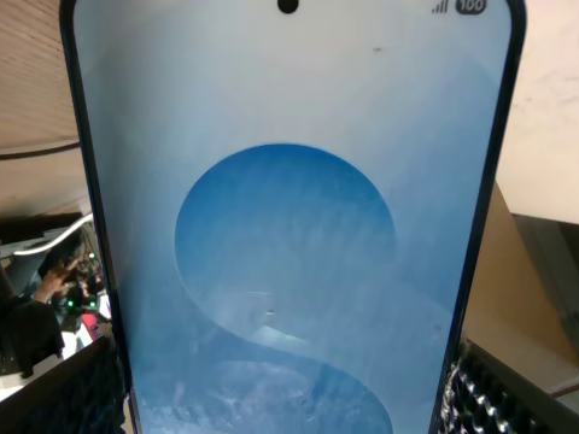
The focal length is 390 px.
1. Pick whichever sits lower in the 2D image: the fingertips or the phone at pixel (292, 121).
the fingertips
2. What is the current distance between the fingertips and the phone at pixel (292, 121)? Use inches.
2.2 in
